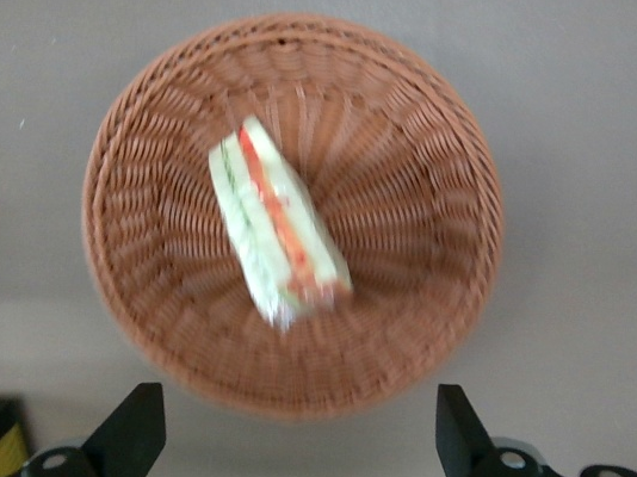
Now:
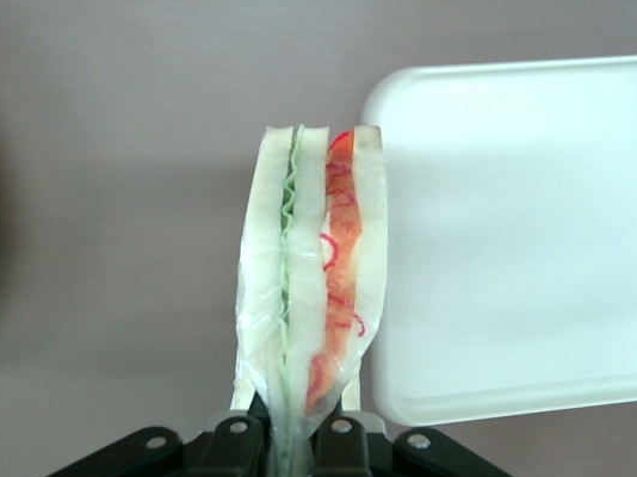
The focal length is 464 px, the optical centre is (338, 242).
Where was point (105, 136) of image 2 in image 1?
[562, 202]
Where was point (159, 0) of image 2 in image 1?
[634, 100]
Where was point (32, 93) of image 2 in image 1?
[518, 168]
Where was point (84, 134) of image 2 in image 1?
[546, 200]
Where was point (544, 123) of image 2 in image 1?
out of view
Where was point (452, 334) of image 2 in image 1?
out of view
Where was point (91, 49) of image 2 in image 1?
[571, 136]
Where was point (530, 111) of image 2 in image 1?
out of view
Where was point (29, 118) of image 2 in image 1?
[509, 187]
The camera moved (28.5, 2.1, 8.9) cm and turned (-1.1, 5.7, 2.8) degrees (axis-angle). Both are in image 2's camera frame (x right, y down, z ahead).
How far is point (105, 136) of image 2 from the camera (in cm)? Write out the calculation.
In image 1: (562, 202)
Lens distortion: small
With the camera's turn undone = (562, 202) rotated by (1.1, -5.7, -2.8) degrees = (506, 185)
Shift in x = 506 - 105 = 401 px
Pixels from centre = 506 - 338 = 168 px
Depth = (focal length · move right - pixels from centre · move ahead) / shift = (464 · 28.5 - 168 · 8.9) / 401 = (13224 - 1495.2) / 401 = 11728.8 / 401 = 29.2 cm
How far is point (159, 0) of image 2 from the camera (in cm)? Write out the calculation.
In image 1: (634, 100)
Lens distortion: small
With the camera's turn undone = (634, 100) rotated by (1.1, -5.7, -2.8) degrees = (567, 86)
Shift in x = 567 - 159 = 408 px
Pixels from centre = 567 - 338 = 229 px
Depth = (focal length · move right - pixels from centre · move ahead) / shift = (464 · 28.5 - 229 · 8.9) / 408 = (13224 - 2038.1) / 408 = 11185.9 / 408 = 27.4 cm
